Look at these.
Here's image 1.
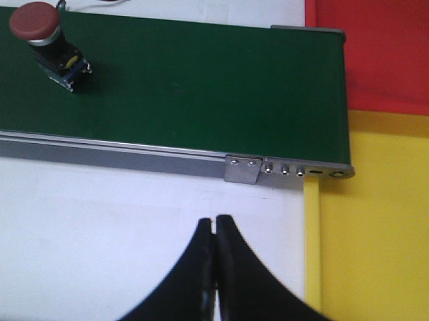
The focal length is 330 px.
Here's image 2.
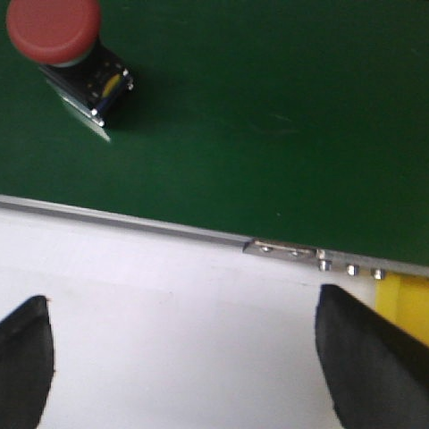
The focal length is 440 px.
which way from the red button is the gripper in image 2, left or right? Right.
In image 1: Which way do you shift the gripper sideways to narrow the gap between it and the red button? Left.
